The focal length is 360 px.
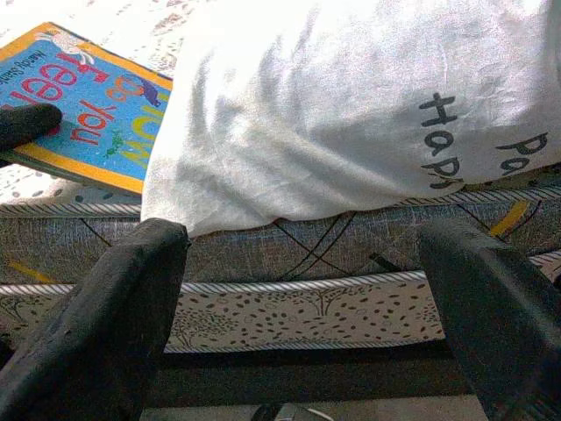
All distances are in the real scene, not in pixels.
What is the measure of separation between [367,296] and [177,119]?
0.695ft

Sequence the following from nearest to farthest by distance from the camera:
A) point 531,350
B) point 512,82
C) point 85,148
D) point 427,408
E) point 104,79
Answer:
point 531,350 < point 512,82 < point 85,148 < point 104,79 < point 427,408

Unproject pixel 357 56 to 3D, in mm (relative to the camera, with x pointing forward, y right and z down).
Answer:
(195, 40, -82)

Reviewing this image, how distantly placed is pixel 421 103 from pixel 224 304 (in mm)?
228

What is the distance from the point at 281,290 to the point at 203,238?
79mm

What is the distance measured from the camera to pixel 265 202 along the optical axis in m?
0.23

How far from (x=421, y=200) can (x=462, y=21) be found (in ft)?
0.39

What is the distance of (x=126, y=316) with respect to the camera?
0.06 metres

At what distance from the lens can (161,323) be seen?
0.08 m

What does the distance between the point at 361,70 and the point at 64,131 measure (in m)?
0.23

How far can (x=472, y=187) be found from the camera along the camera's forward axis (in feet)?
0.85

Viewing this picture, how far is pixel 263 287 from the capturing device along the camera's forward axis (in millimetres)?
291

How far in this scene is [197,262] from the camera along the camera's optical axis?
10.90 inches

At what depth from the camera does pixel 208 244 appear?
26.4cm

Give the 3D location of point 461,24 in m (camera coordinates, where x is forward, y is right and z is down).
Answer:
(0.178, 0.089, -0.091)

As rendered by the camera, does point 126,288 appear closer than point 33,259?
Yes

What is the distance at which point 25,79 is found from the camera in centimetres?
27.9

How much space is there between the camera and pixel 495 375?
0.07 metres

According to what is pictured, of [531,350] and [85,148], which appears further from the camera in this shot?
[85,148]

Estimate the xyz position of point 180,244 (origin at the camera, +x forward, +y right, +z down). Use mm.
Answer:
(92, -27, 10)

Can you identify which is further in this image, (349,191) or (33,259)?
(33,259)

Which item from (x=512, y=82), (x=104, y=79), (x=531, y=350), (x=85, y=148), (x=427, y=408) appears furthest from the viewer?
(x=427, y=408)

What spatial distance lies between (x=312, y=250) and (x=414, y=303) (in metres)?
0.12
